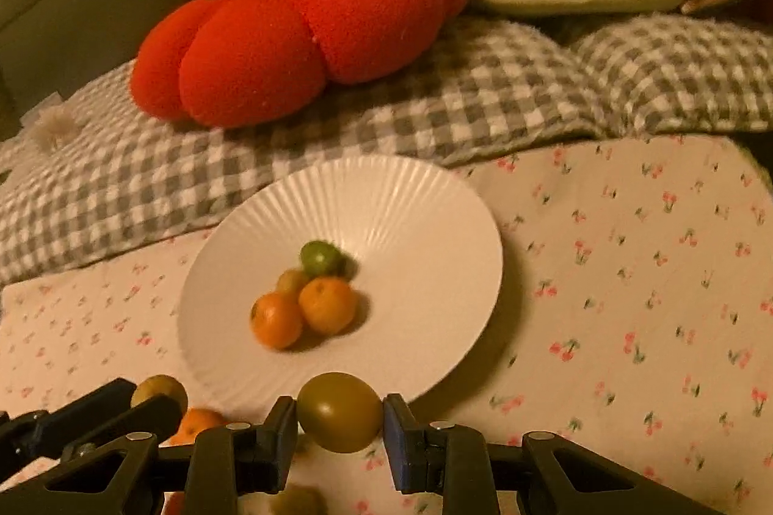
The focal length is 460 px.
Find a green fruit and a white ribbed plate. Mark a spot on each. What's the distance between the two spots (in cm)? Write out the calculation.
Green fruit: pixel (322, 259), depth ≈ 30.7 cm
White ribbed plate: pixel (424, 240), depth ≈ 30.0 cm
Gap in the image plane ≈ 6.9 cm
Depth gap = 30.7 − 30.0 = 0.7 cm
Distance = √(gap in the image plane² + depth gap²) = √(6.9² + 0.7²) = 6.9 cm
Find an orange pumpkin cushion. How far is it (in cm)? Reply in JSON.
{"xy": [345, 13], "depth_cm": 30.9}
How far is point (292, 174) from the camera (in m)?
0.35
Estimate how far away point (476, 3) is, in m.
0.43
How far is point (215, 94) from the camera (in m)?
0.34
